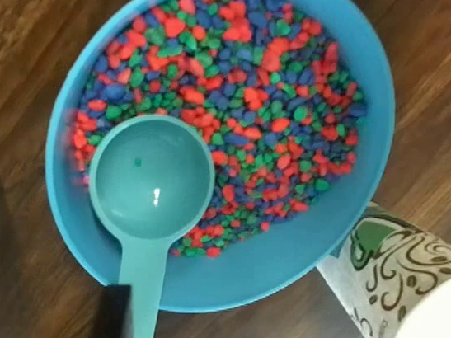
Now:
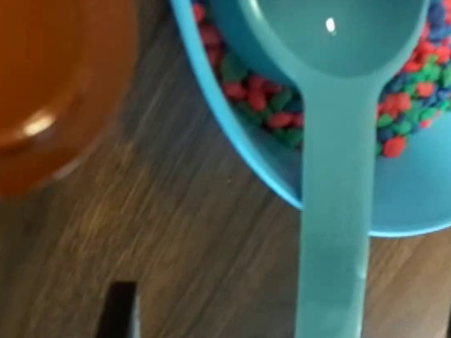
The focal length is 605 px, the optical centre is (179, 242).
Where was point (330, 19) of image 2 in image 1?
[160, 194]
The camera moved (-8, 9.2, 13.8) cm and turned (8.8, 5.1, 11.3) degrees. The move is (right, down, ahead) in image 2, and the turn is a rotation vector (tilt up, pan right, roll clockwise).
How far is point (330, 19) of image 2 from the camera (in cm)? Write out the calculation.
In image 1: (160, 194)
Lens distortion: small
Corrected for the turn = (160, 194) rotated by (-8.8, -5.1, -11.3) degrees = (106, 297)
Parallax in y = 297 − 19 = 278 px
Pixels from centre = 297 − 242 = 55 px
Depth = (focal length × move down − pixels from centre × move ahead) / parallax = (605 × 9.2 − 55 × 13.8) / 278 = (5566 − 759) / 278 = 4807 / 278 = 17.3 cm
